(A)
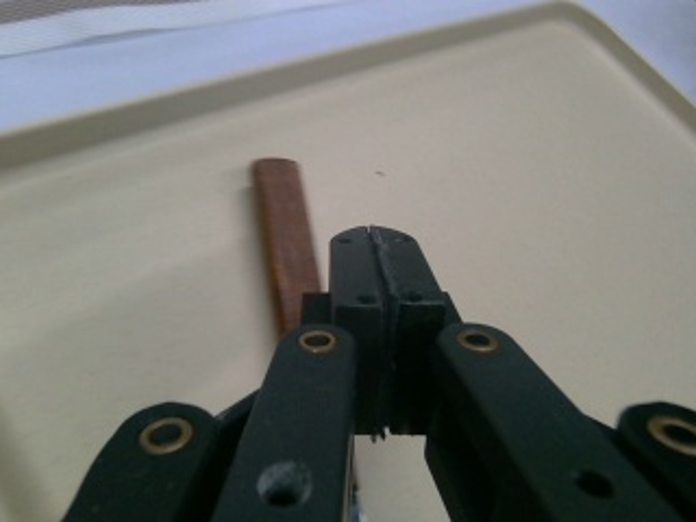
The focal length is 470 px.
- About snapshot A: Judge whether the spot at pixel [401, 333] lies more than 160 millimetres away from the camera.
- no
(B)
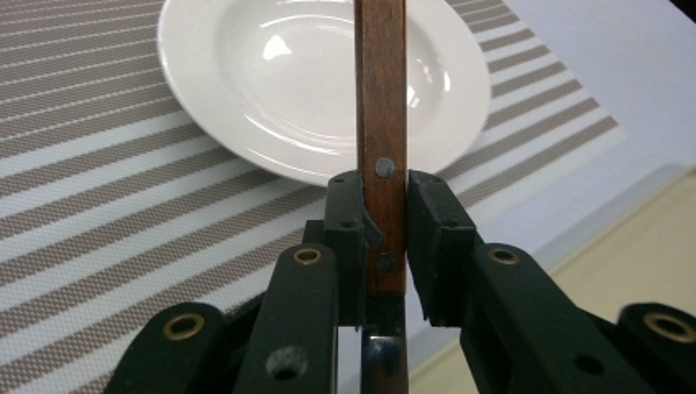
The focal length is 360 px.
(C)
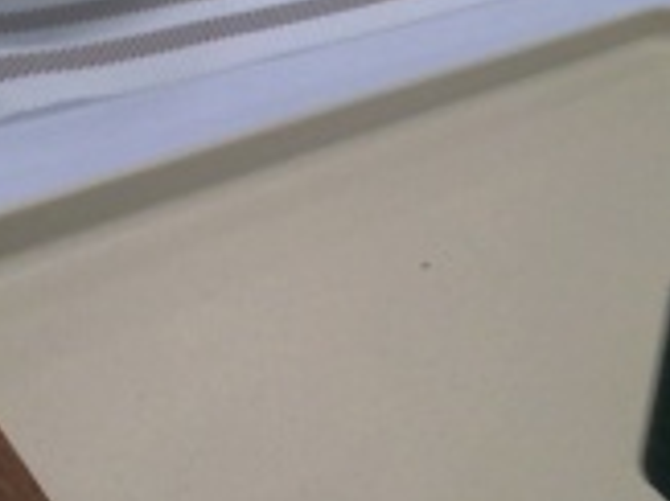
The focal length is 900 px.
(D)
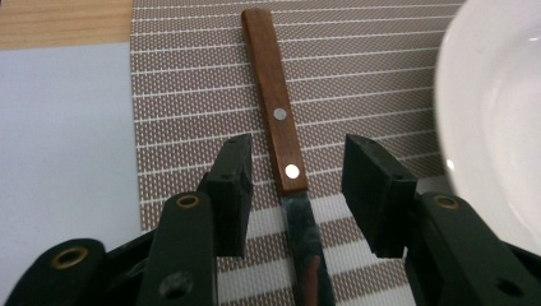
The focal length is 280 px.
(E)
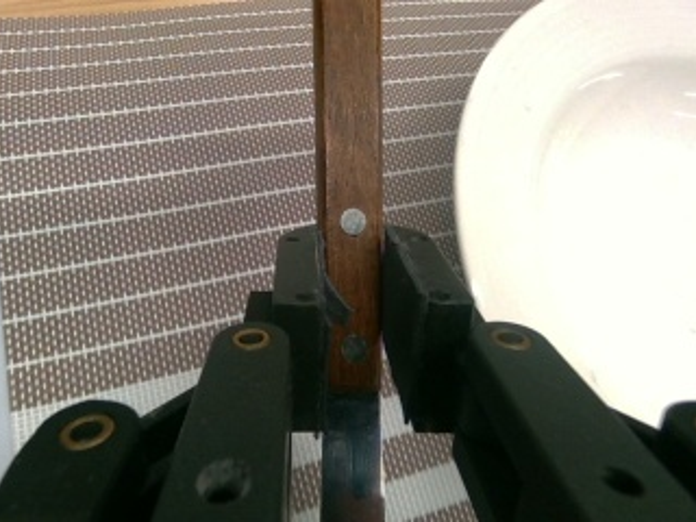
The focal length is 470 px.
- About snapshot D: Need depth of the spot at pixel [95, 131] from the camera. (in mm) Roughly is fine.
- 130 millimetres
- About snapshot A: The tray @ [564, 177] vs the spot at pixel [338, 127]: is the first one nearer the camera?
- no
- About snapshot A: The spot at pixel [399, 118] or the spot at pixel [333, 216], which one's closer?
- the spot at pixel [333, 216]
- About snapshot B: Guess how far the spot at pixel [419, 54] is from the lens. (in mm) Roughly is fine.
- 266 millimetres
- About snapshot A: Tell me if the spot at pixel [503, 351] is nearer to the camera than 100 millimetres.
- yes
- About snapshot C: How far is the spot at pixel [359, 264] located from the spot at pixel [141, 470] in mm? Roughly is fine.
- 88 millimetres
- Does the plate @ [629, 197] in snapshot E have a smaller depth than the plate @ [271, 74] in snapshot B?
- yes
